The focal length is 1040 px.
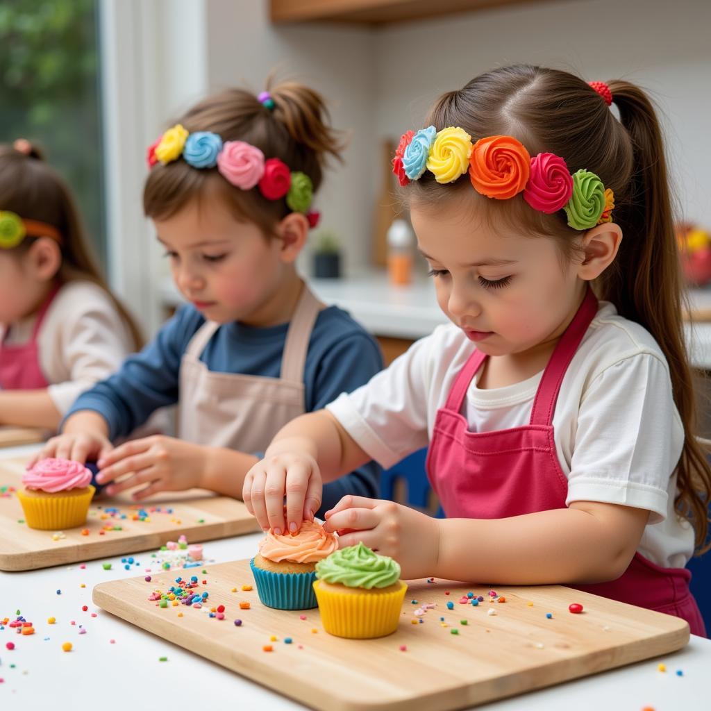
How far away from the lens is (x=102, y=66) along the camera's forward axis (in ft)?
10.8

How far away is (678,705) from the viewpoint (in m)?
0.76

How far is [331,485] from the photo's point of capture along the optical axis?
1.46 meters

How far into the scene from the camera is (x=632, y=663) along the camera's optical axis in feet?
2.75

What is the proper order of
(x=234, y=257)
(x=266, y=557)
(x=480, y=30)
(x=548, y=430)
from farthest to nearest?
(x=480, y=30)
(x=234, y=257)
(x=548, y=430)
(x=266, y=557)

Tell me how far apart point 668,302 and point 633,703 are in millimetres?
562

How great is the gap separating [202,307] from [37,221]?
2.23ft

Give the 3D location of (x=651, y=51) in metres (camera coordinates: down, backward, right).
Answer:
(-0.79, -2.71, 0.77)

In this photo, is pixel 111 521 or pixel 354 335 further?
pixel 354 335

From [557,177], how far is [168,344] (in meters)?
0.97

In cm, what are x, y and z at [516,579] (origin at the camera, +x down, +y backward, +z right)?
(21, -98, 15)

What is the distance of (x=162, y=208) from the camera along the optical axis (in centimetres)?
158

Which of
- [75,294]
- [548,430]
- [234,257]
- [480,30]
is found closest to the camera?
[548,430]

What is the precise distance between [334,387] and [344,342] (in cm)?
7

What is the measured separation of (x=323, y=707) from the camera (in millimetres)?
734

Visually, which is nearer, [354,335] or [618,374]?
[618,374]

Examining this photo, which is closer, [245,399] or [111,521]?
[111,521]

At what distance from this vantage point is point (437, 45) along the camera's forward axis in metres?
3.28

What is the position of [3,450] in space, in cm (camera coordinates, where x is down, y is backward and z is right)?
(16, -171, -58)

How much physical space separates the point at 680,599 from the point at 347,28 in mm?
2632

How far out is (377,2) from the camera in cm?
282

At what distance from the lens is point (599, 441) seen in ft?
3.50

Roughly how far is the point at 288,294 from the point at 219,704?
102cm
